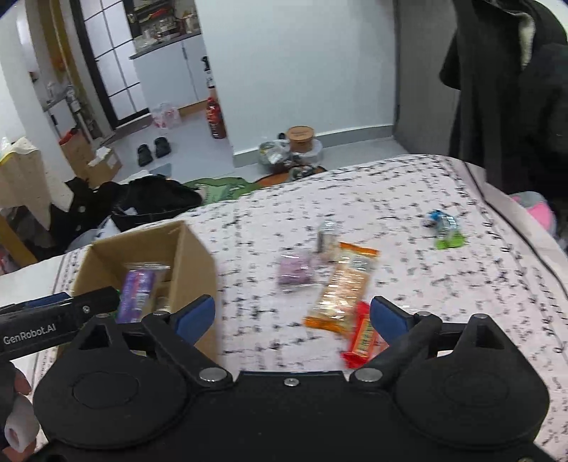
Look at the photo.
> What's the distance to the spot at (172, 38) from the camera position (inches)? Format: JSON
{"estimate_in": 65.8}
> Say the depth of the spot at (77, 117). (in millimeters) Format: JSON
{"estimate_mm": 1934}
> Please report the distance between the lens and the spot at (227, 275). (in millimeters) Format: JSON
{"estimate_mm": 336}
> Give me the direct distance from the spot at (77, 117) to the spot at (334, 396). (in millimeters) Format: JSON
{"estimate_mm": 3241}
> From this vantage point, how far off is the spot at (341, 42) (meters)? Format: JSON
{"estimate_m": 1.024}
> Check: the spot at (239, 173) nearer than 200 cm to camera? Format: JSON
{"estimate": true}
